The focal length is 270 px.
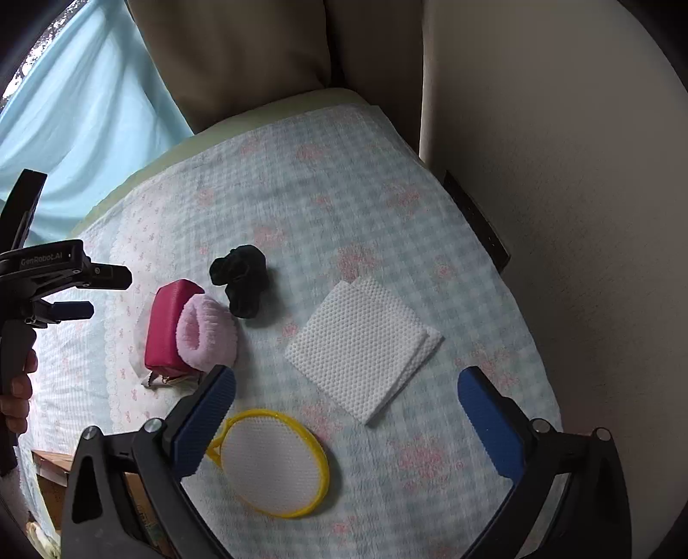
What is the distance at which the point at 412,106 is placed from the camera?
0.501m

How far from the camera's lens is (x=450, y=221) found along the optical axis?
0.863 feet

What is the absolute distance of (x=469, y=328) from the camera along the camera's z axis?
8.70 inches

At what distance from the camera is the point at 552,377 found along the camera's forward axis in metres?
0.358

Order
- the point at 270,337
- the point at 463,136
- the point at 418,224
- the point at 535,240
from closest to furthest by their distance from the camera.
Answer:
1. the point at 270,337
2. the point at 418,224
3. the point at 535,240
4. the point at 463,136

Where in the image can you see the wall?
(559,172)

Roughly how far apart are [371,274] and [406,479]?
197 mm

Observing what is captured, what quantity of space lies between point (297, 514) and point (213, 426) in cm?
16.4

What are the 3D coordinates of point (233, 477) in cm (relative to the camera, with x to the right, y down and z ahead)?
(-10.5, 17.2, 18.8)

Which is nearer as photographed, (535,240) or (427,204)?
(427,204)

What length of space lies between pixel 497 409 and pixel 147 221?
20.36 inches

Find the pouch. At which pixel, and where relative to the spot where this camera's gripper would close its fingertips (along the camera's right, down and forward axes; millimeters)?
[166,329], offset (-185, 0, 96)

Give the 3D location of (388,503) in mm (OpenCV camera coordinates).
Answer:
(38, 182, 175)

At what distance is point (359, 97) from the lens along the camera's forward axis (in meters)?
0.443

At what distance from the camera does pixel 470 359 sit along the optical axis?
21.2cm

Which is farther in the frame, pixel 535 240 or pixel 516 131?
pixel 535 240

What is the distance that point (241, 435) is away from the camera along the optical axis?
0.202 metres

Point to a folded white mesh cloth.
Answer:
(361,346)

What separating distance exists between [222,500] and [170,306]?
0.708 ft

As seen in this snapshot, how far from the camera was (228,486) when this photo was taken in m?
0.198
